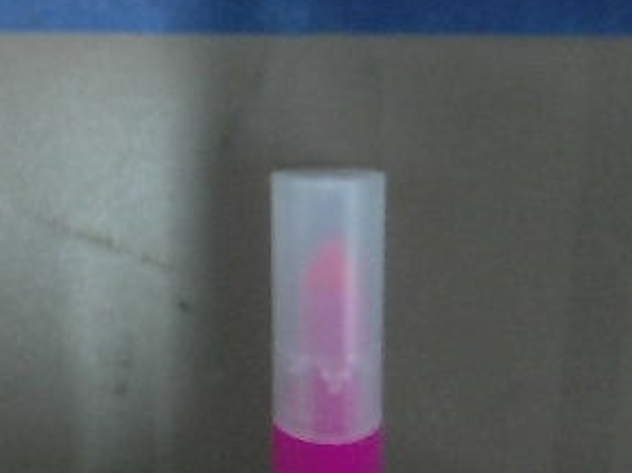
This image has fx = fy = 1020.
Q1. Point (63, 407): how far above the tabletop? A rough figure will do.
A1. about 0 millimetres

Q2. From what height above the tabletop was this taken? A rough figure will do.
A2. about 144 millimetres

